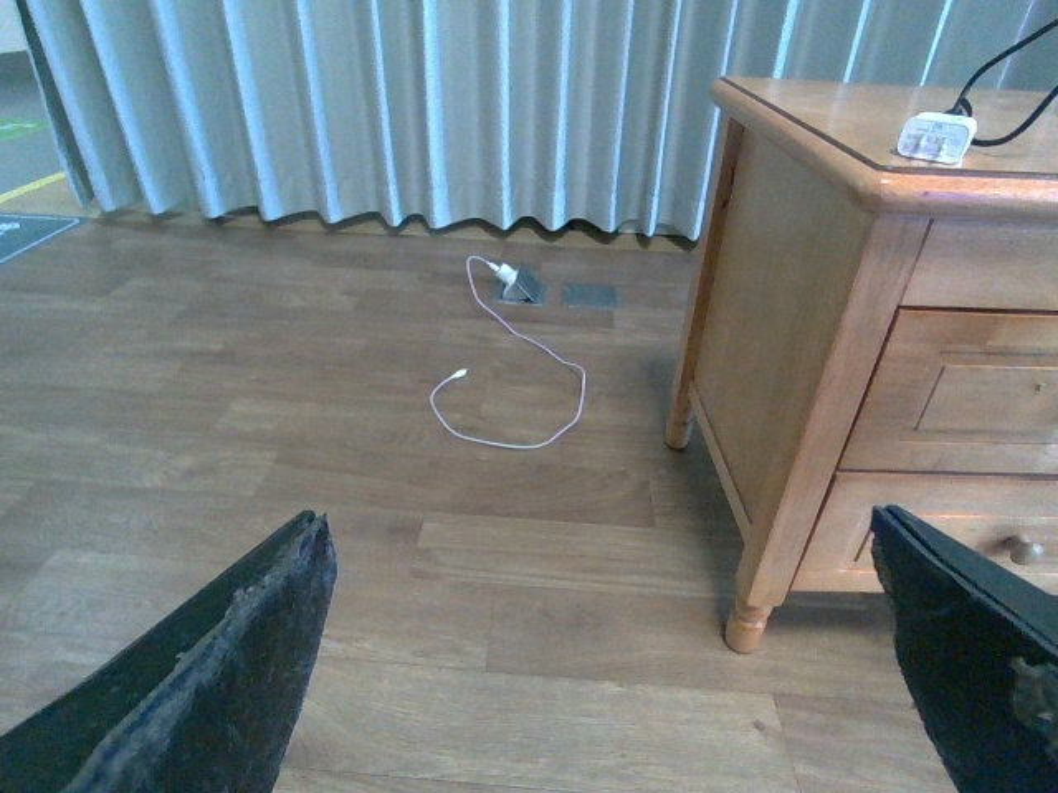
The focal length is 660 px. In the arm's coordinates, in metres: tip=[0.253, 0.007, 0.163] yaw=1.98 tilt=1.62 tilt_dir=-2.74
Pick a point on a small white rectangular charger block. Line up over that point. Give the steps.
Small white rectangular charger block: at (938, 139)
Where the gripper would land: below the image
Gap right in the image ≈ 0.251 m
Gap up in the image ≈ 0.362 m
Image right, in the arm's axes = (cos(yaw), sin(yaw)) = (cos(1.98), sin(1.98)) = (-0.398, 0.917)
Image up, in the arm's axes = (-sin(yaw), cos(yaw)) = (-0.917, -0.398)
Move = gap right · image right + gap up · image up = 0.251 · (-0.398, 0.917) + 0.362 · (-0.917, -0.398) = (-0.432, 0.086) m
Goal = tip + move = (0.253, 0.007) + (-0.432, 0.086) = (-0.179, 0.093) m
Distance to move = √((-0.432)² + 0.086²) = 0.440 m
Lined up to begin with (within 0.02 m)? 0.440 ≥ 0.02, so no
